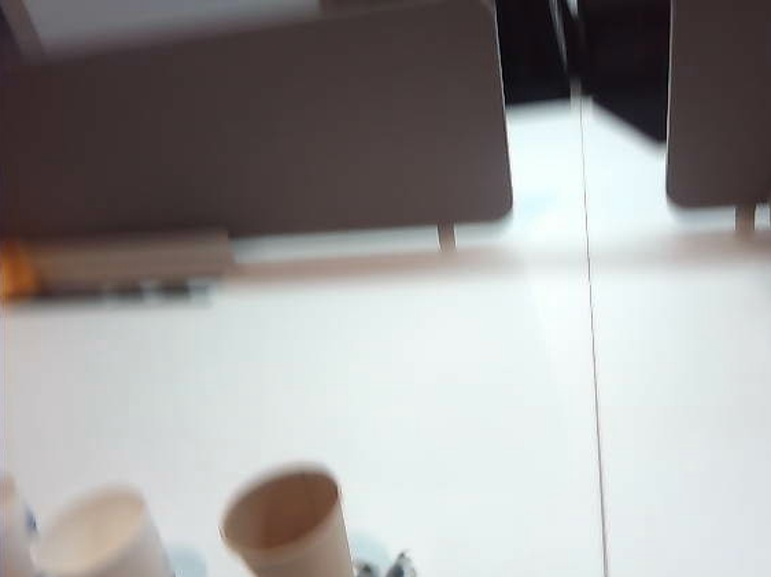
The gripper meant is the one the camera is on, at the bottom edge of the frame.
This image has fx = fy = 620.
> The brown cup, relative to the gripper: left side or right side? Format: JSON
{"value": "left"}
> Find the distance between the brown cup and the camera. Measure in millimetres. Format: JSON
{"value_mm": 437}
